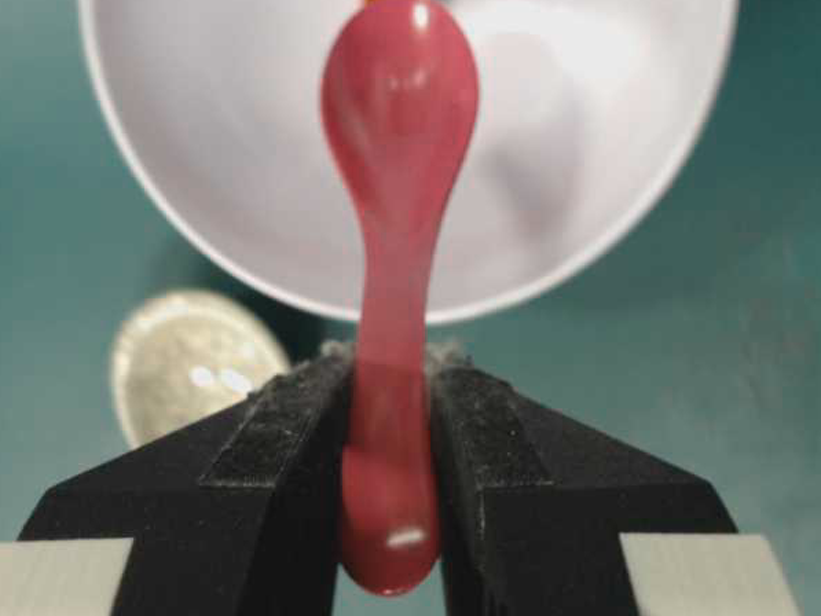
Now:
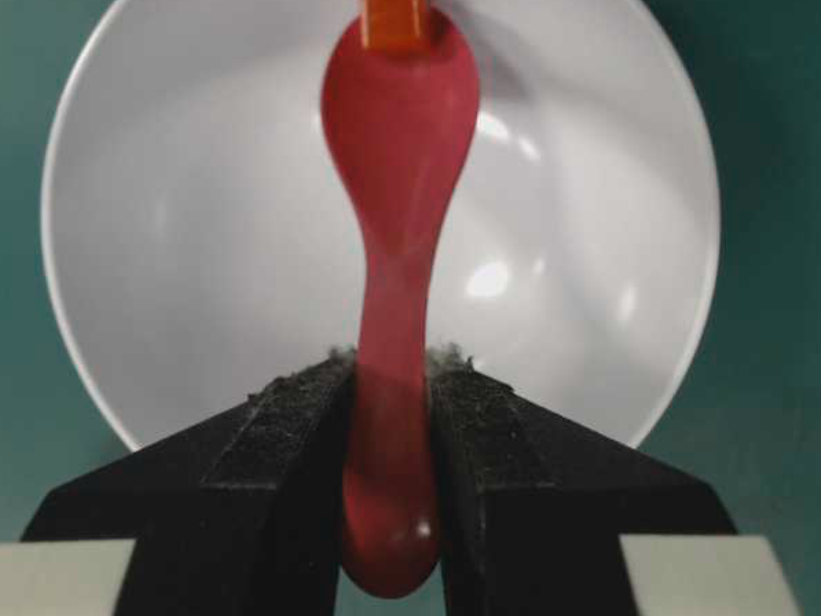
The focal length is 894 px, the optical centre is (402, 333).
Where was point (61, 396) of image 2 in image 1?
[120, 225]
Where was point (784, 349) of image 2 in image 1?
[816, 152]
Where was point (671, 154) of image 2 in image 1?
out of view
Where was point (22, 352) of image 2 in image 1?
[84, 184]
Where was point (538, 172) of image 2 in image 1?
out of view
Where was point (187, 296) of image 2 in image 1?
[227, 108]
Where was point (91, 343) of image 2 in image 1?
[137, 142]
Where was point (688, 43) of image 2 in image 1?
out of view
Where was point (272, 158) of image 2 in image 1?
out of view
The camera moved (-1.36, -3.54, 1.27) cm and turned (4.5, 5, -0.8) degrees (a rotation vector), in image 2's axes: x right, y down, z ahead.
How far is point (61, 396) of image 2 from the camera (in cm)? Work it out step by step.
In image 1: (120, 225)
Lens distortion: small
Corrected for the turn = (120, 225) rotated by (-4.5, -5, 0.8) degrees = (35, 289)
Parallax in y = 289 - 396 = -107 px
Pixels from centre = 289 - 333 = -44 px
Depth = (focal length · move down - pixels from centre · move ahead) / parallax = (894 · (-3.54) - (-44) · 1.27) / (-107) = (-3164.76 - (-55.88)) / (-107) = -3108.88 / (-107) = 29.1 cm
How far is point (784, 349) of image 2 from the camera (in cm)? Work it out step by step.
In image 1: (816, 152)
Lens distortion: small
Corrected for the turn = (816, 152) rotated by (-4.5, -5, 0.8) degrees = (722, 234)
Parallax in y = 234 - 349 = -115 px
Pixels from centre = 234 - 333 = -99 px
Depth = (focal length · move down - pixels from centre · move ahead) / parallax = (894 · (-3.54) - (-99) · 1.27) / (-115) = (-3164.76 - (-125.73)) / (-115) = -3039.03 / (-115) = 26.4 cm
